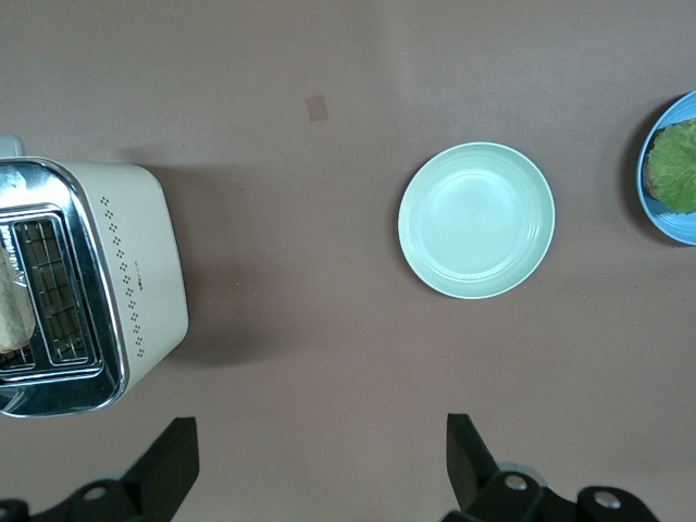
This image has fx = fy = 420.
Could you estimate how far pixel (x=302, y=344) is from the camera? around 59.1 centimeters
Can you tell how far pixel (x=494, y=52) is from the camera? around 51.5 centimeters
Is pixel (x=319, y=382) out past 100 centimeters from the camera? no
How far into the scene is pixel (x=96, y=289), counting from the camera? around 39.0 centimeters
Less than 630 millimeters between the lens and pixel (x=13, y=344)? yes
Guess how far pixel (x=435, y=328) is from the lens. around 58.6 centimeters
